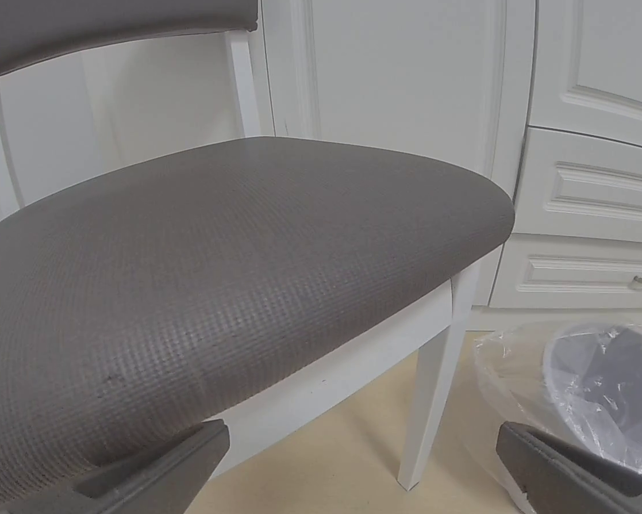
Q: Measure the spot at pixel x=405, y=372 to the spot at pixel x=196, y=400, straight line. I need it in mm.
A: 558 mm
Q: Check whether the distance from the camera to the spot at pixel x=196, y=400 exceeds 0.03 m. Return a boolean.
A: true
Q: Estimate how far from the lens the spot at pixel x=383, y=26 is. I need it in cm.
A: 35.9 cm
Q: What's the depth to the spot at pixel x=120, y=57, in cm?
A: 43.8 cm
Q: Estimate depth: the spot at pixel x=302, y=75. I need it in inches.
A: 16.5 in
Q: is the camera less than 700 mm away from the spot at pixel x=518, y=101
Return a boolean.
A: true
